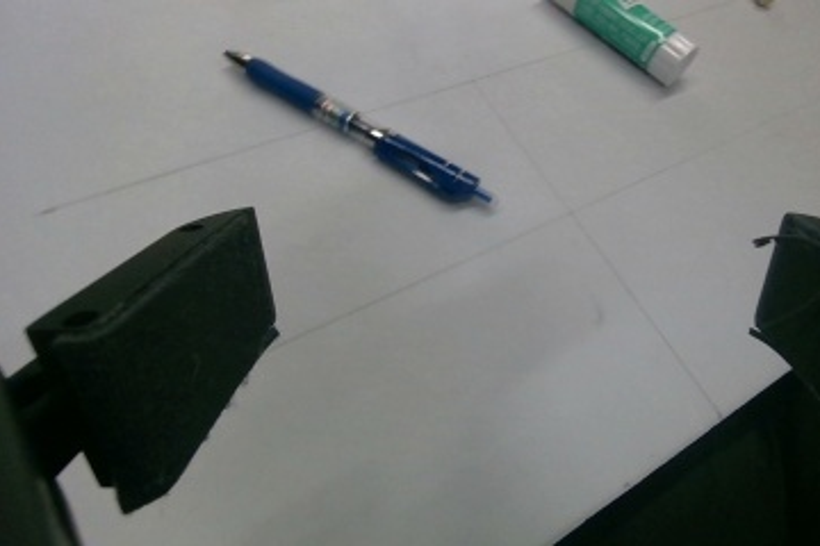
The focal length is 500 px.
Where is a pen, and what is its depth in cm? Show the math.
Location: (365, 126)
Edges: (244, 69), (490, 203)
Size in the image = √((490 - 244)² + (203 - 69)²) = 280 px
Real size ≈ 13.4 cm
Depth = focal length · real size / size in the image = 500 · 13.4 / 280 = 23.9 cm
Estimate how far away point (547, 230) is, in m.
0.23
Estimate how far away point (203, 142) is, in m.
0.22
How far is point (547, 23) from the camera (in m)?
0.29
